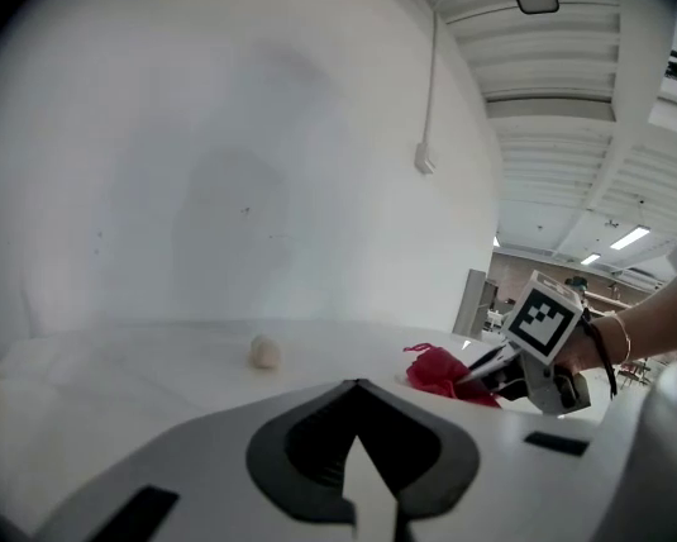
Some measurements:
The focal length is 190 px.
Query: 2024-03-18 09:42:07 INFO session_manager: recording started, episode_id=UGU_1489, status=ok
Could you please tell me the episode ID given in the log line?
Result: UGU_1489
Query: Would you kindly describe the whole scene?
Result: The view looks across a white surface towards a plain white wall, with a dark gripper in the foreground. A small beige object rests on the surface, and on the right a person's arm holds a device with a black-and-white marker next to a red item. Behind it is a bright indoor space with a white ceiling and lights.
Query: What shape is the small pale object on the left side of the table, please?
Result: Roughly rounded and lumpy
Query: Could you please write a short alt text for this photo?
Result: A hand-held gripper reaches for a red pouch on a white table, with a small pale object nearby.
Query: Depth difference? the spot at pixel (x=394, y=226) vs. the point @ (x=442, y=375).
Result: 0.348 m farther.
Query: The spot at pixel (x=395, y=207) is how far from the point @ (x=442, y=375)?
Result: I'd say 0.484 m.
